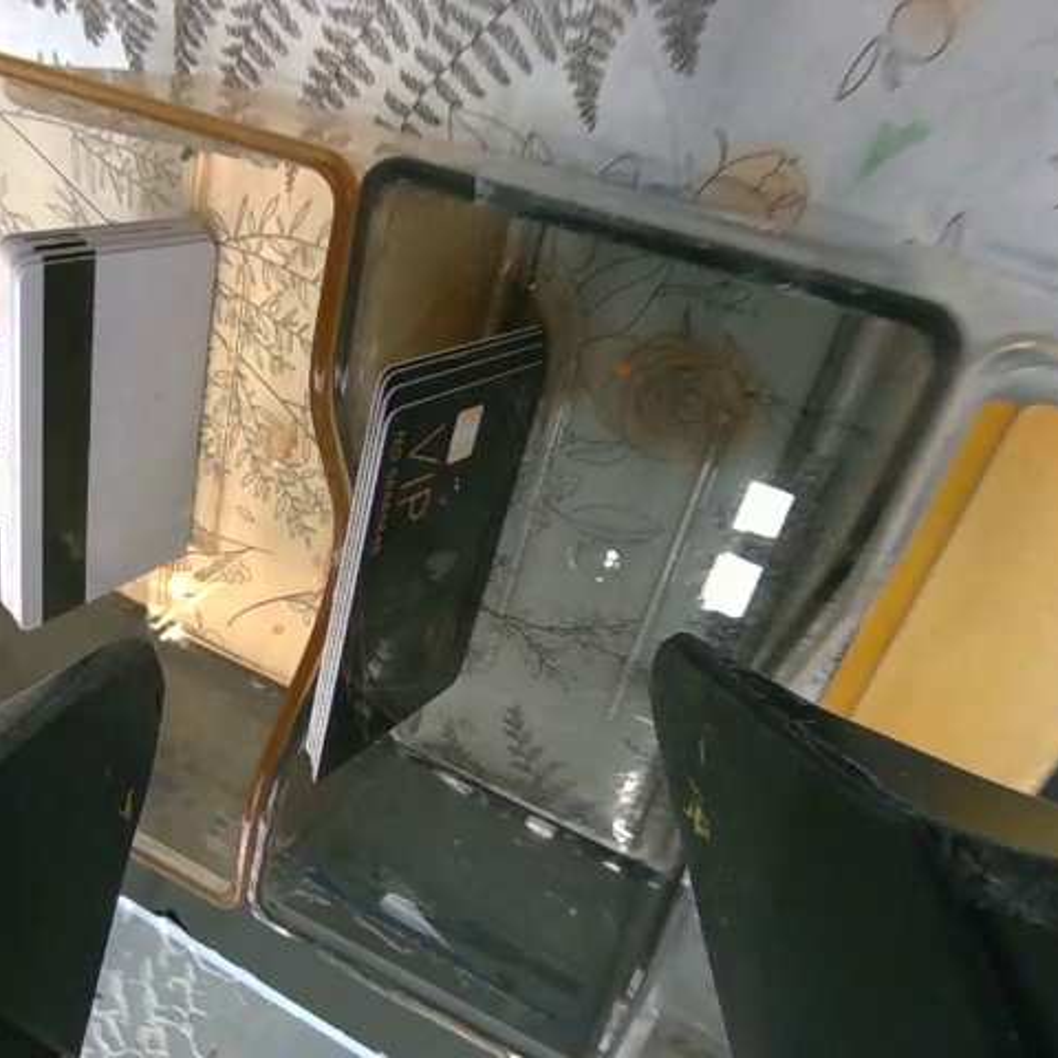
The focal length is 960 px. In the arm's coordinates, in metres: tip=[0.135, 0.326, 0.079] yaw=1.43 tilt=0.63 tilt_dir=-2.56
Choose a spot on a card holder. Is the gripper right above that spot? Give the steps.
Card holder: at (624, 530)
Going straight down, the gripper lands at: (555, 499)
Error right in the picture ~ 0.016 m
Error up in the picture ~ -0.005 m
Picture right, in the arm's axes = (cos(yaw), sin(yaw)) = (cos(1.43), sin(1.43)) = (0.140, 0.990)
Picture up, in the arm's axes = (-sin(yaw), cos(yaw)) = (-0.990, 0.140)
Move = error right * picture right + error up * picture up = 0.016 * (0.140, 0.990) + (-0.005) * (-0.990, 0.140) = (0.007, 0.015) m
Target = tip + move = (0.135, 0.326) + (0.007, 0.015) = (0.142, 0.341) m
Length of the move = sqrt(0.007**2 + 0.015**2) = 0.017 m
Lined up (within 0.02 m)? 0.017 < 0.02, so yes
